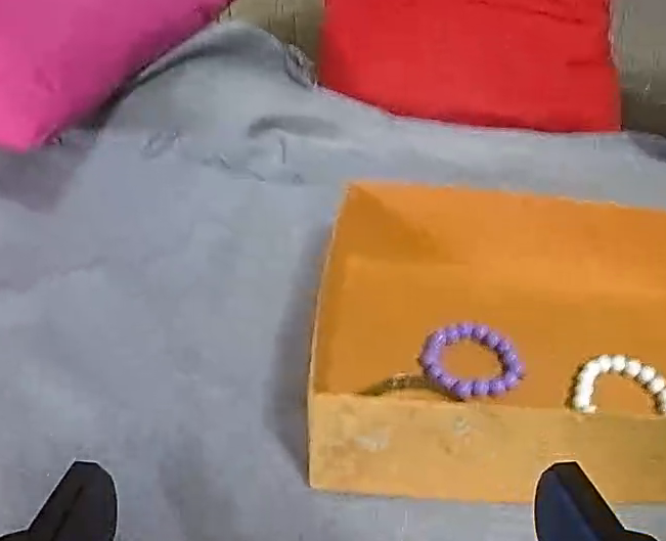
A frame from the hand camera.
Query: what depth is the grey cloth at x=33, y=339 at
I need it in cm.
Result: Approx. 36.1 cm.
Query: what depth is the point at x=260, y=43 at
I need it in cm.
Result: Approx. 62.1 cm.
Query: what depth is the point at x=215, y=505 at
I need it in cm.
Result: Approx. 27.2 cm.
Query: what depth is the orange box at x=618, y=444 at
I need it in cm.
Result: Approx. 24.0 cm.
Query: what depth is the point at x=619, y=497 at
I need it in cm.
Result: Approx. 26.1 cm.
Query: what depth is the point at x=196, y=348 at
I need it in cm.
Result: Approx. 35.9 cm.
